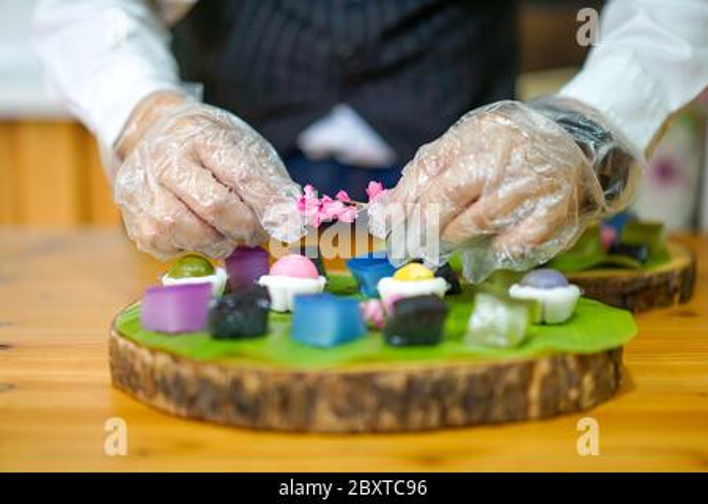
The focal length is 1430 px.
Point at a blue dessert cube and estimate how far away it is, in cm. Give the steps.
Pixel: (326, 320)
Edge pixels: (293, 318), (365, 326)
Size in pixels = √((365 − 293)² + (326 − 318)²) = 72 px
Physical size ≈ 3.7 cm
Depth = focal length × physical size ÷ size in pixels = 1430 × 3.7 ÷ 72 = 73.5 cm
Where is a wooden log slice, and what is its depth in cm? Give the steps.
Pixel: (364, 391)
Edge pixels: (114, 381), (614, 391)
Size in pixels = √((614 − 114)² + (391 − 381)²) = 500 px
Physical size ≈ 25.0 cm
Depth = focal length × physical size ÷ size in pixels = 1430 × 25.0 ÷ 500 = 71.5 cm
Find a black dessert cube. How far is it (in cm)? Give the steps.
Pixel: (416, 322)
Edge pixels: (384, 336), (446, 307)
Size in pixels = √((446 − 384)² + (336 − 307)²) = 68 px
Physical size ≈ 3.5 cm
Depth = focal length × physical size ÷ size in pixels = 1430 × 3.5 ÷ 68 = 73.6 cm
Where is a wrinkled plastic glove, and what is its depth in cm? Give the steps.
Pixel: (507, 186)
Edge pixels: (372, 230), (630, 145)
Size in pixels = √((630 − 372)² + (230 − 145)²) = 272 px
Physical size ≈ 15.7 cm
Depth = focal length × physical size ÷ size in pixels = 1430 × 15.7 ÷ 272 = 82.5 cm
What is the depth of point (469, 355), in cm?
72.2
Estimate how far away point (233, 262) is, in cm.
87.1
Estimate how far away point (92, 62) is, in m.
1.053
